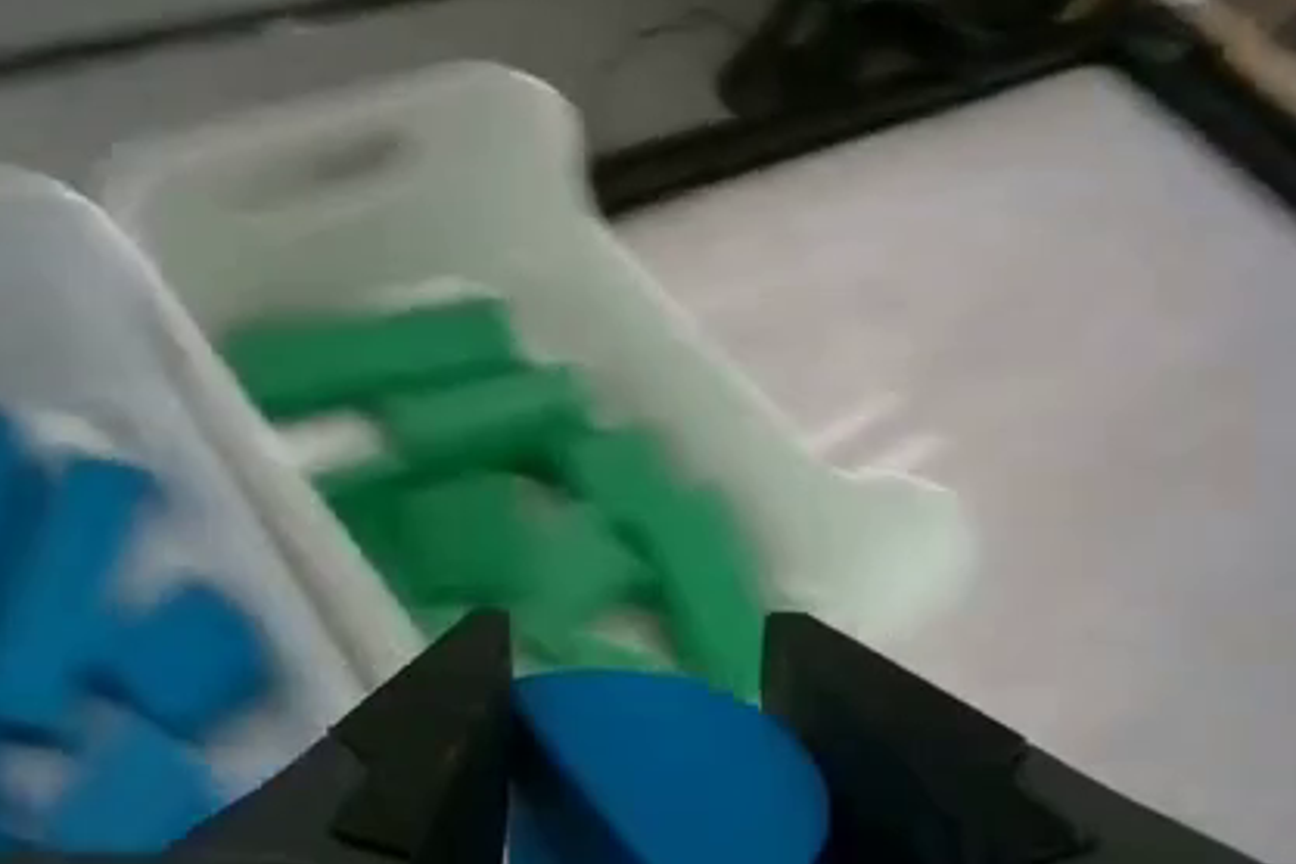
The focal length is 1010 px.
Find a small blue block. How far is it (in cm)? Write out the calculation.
Pixel: (188, 651)
Endpoints: (129, 705), (250, 618)
Size in the image = √((250 − 129)² + (705 − 618)²) = 149 px
Physical size ≈ 3.3 cm
Distance from the camera = focal length × physical size ÷ size in the image = 1010 × 3.3 ÷ 149 = 22.4 cm
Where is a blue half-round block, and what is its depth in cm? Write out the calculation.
Pixel: (35, 669)
Endpoints: (16, 581), (110, 613)
Size in the image = √((110 − 16)² + (613 − 581)²) = 99 px
Physical size ≈ 2.4 cm
Distance from the camera = focal length × physical size ÷ size in the image = 1010 × 2.4 ÷ 99 = 24.5 cm
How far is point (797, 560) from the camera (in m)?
0.29
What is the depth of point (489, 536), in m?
0.28
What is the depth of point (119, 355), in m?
0.25
